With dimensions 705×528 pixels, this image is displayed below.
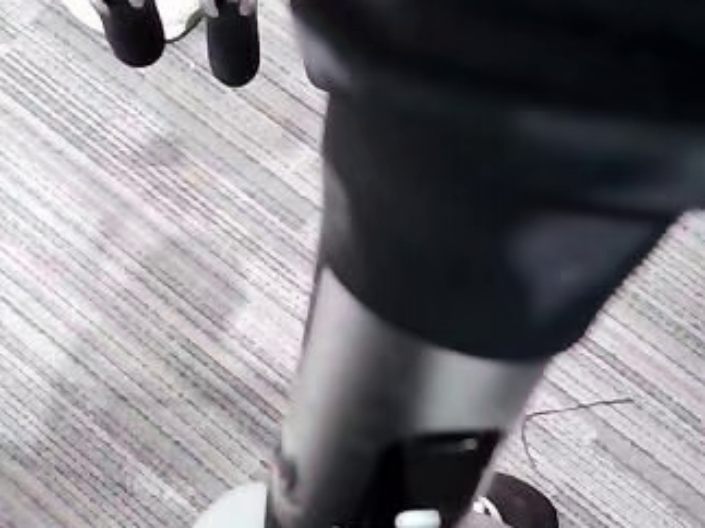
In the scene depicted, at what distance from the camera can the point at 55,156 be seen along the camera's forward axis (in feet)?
1.922

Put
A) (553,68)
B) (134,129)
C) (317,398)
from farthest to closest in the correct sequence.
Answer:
(134,129), (317,398), (553,68)

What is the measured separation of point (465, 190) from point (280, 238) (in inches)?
20.51

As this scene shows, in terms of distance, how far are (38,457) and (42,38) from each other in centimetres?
38.5

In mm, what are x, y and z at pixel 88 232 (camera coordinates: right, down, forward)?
(-238, -29, 576)

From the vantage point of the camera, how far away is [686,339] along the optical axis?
596mm

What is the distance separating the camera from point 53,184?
581 millimetres

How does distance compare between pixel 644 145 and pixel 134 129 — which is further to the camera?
pixel 134 129

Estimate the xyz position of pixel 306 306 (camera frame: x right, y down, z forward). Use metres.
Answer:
(-0.041, 0.037, 0.579)

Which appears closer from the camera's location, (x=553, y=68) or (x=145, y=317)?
(x=553, y=68)

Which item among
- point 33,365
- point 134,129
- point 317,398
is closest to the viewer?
point 317,398

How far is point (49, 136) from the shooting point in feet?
1.931

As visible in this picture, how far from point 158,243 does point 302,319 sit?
14.6 centimetres

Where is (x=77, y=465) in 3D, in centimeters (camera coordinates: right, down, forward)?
(-22.9, 16.8, 54.2)

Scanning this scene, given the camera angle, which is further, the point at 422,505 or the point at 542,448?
the point at 542,448

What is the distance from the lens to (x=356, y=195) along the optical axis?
0.085m

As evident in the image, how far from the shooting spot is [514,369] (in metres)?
0.093

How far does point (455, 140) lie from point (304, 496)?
0.082 meters

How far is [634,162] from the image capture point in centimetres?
6.6

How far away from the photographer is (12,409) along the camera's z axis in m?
0.545

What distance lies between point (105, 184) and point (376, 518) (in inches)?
20.91

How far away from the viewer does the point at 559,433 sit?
0.575 metres
